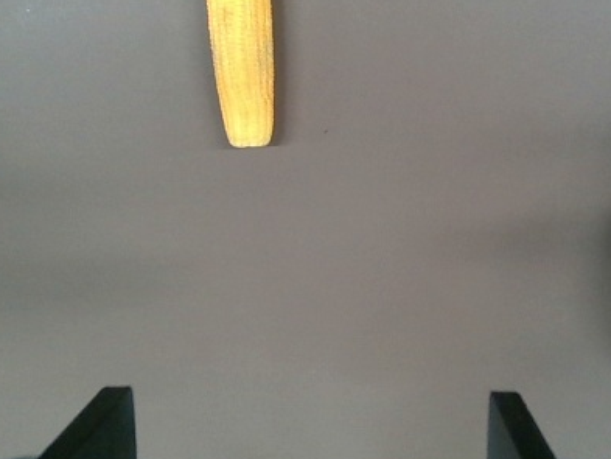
Q1. distance camera point (328, 83)
A1. about 20.7in

Q2. Estimate the distance from the camera to point (125, 210).
A2. about 23.0in

Q3. What's the as-the-crow-flies distance from point (417, 231) to point (328, 83)?
A3. about 6.3in

Q4. does the camera sit more than 49in from point (90, 294)
A4. no

Q5. Find the distance between point (599, 288) and the camera.
A5. about 22.4in

